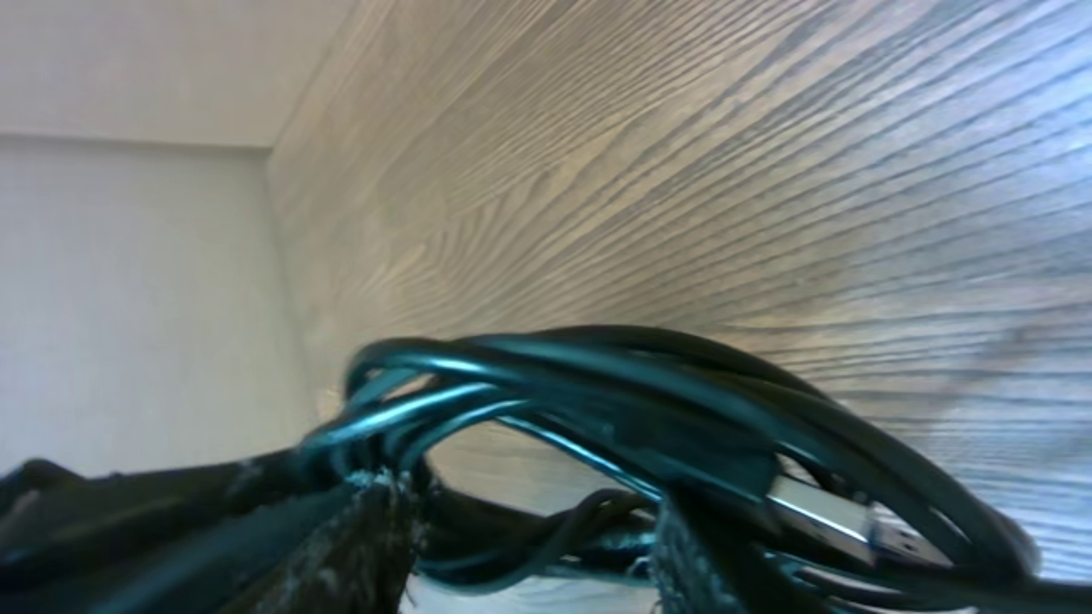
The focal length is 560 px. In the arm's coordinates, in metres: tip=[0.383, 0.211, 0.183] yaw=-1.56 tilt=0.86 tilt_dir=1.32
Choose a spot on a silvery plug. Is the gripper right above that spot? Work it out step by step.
Silvery plug: pixel (847, 512)
Spot straight below the gripper: (907, 320)
Gap right in the image ≈ 0.035 m (measured in the arm's xy plane; from this camera angle, the point appears left of the landing spot)
Gap up in the image ≈ -0.001 m
Image right, in the arm's axes = (cos(yaw), sin(yaw)) = (cos(-1.56), sin(-1.56)) = (0.011, -1.000)
Image up, in the arm's axes = (-sin(yaw), cos(yaw)) = (1.000, 0.011)
Move = gap right × image right + gap up × image up = 0.035 × (0.011, -1.000) + (-0.001) × (1.000, 0.011) = (-0.001, -0.035) m
Goal = tip + move = (0.383, 0.211) + (-0.001, -0.035) = (0.382, 0.176) m
Length of the move = √((-0.001)² + (-0.035)²) = 0.035 m
Lined up (within 0.02 m)? 0.035 ≥ 0.02, so no
